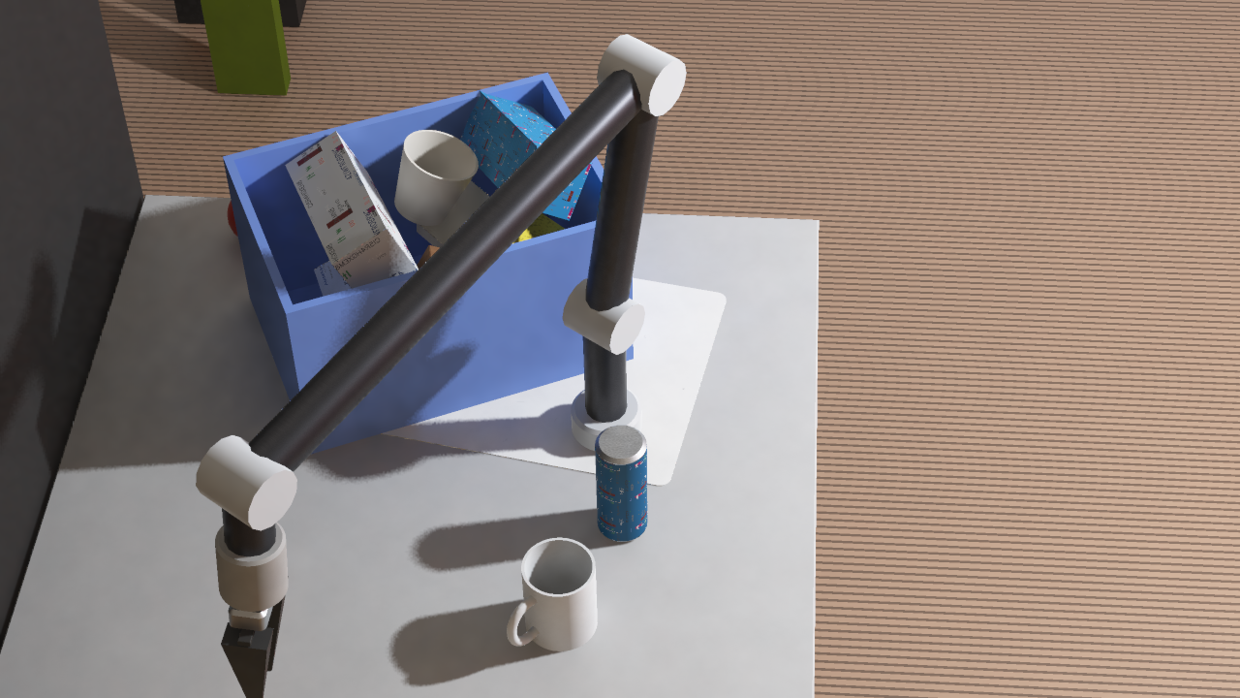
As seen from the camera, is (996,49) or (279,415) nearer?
(279,415)

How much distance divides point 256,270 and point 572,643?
0.555 meters

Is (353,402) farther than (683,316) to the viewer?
No

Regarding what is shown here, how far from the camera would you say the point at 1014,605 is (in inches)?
120.83

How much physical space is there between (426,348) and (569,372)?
7.49 inches

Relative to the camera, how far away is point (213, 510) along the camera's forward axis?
2362mm

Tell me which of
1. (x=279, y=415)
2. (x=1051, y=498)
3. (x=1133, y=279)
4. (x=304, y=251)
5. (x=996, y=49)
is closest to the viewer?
(x=279, y=415)

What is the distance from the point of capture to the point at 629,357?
2.500 meters

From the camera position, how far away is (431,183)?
2.380m

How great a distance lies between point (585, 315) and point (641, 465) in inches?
6.60

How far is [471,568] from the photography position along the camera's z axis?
2.304 m

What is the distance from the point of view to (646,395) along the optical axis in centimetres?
246.7

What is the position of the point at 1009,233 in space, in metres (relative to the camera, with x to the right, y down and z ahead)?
(0.633, -0.188, 3.582)

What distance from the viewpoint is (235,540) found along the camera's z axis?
192.0 centimetres

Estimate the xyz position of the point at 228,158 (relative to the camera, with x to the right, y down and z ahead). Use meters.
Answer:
(-0.430, -0.209, 2.418)

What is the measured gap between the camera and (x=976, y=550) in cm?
313.7

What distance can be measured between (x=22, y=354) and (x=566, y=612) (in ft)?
2.075
